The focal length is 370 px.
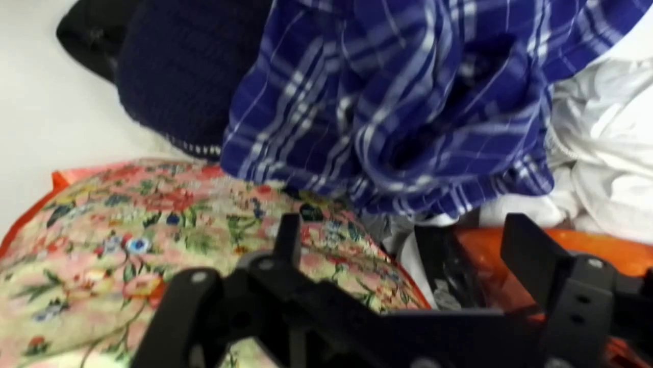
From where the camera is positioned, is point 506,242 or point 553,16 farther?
point 553,16

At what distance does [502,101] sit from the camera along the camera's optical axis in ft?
0.84

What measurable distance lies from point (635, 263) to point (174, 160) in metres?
0.50

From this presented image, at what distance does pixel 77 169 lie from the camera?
511mm

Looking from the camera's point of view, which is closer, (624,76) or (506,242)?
(506,242)

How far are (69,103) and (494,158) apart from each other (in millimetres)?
477

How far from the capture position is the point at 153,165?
43.9 centimetres

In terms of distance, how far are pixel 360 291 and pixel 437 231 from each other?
17.1 centimetres

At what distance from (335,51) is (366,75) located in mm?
41

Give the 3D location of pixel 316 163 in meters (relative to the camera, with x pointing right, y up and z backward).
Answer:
(-0.013, 0.023, -0.394)

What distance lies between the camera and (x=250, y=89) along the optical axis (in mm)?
312

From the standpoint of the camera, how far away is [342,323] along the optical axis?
0.08m

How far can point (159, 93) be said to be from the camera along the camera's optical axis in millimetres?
350

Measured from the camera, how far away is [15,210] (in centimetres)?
55.2

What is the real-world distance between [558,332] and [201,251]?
284 mm

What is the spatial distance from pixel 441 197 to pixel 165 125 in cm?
30.3

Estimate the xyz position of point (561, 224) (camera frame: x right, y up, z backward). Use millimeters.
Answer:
(265, -44, -427)

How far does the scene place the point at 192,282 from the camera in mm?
104

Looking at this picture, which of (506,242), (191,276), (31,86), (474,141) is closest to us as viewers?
(191,276)

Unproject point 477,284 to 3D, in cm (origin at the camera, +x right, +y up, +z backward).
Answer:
(15.7, -10.5, -39.5)

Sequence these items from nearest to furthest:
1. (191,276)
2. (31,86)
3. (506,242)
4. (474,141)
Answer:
(191,276) < (506,242) < (474,141) < (31,86)

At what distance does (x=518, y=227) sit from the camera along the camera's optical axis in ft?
0.48
